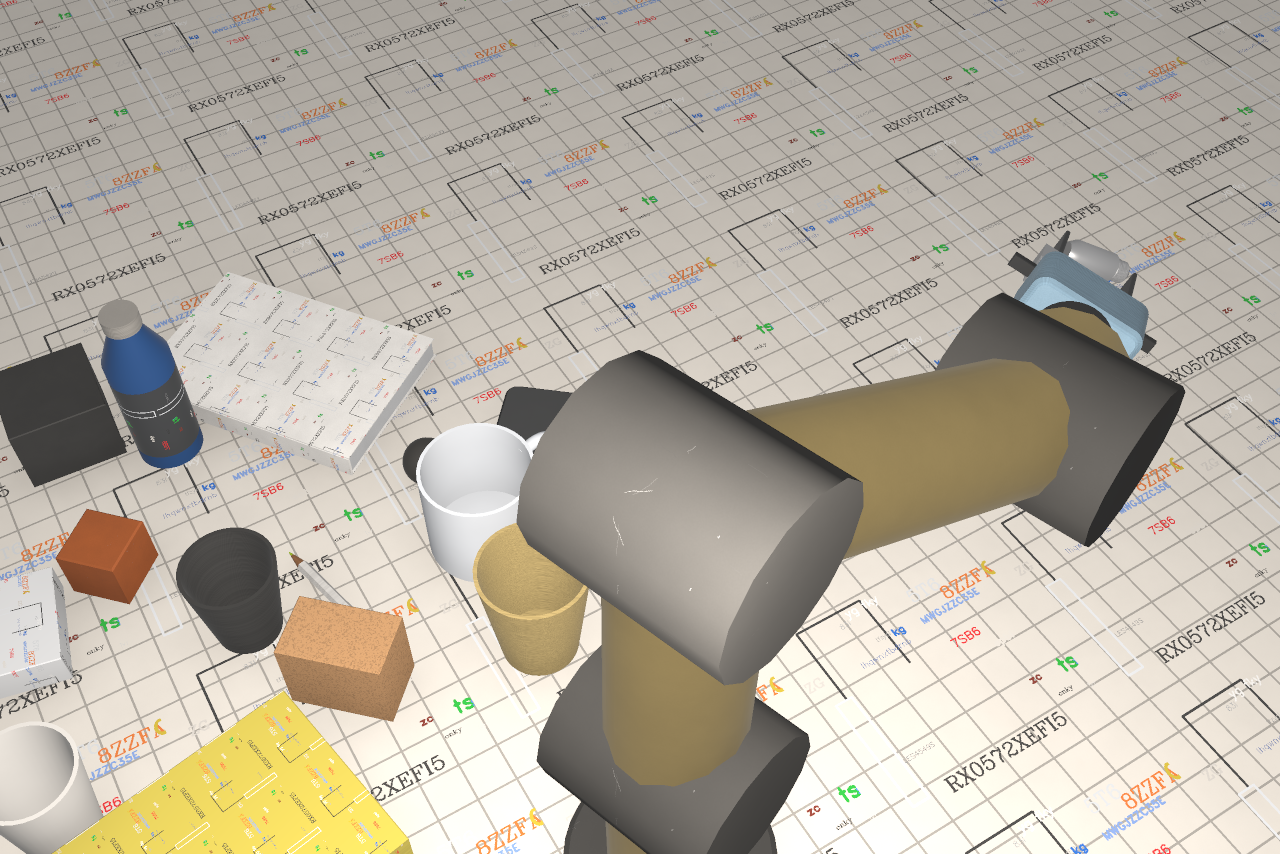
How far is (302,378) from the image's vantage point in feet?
4.01

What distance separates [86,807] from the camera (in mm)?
938

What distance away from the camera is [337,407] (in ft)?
3.94

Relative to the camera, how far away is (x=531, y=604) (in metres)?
1.09

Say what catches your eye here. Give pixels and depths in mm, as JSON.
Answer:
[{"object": "block", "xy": [107, 556], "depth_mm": 1073}]

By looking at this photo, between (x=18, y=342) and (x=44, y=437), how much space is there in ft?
0.59

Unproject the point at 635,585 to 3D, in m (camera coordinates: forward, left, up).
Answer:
(0.613, 0.002, -0.069)

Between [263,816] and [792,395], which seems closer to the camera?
[263,816]

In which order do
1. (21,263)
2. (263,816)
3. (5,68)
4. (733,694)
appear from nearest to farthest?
(733,694)
(263,816)
(21,263)
(5,68)

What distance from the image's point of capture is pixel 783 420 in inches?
26.15

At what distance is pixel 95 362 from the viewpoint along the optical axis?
1.26m

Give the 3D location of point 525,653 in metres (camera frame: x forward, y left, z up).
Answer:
(1.028, 0.083, -0.165)

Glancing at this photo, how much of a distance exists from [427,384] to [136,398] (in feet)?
0.81

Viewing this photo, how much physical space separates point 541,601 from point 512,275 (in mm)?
373

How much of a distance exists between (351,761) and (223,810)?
0.359 ft

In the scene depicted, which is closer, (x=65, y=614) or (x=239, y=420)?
(x=65, y=614)

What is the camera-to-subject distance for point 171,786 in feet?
3.09

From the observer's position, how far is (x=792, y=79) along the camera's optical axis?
4.999ft
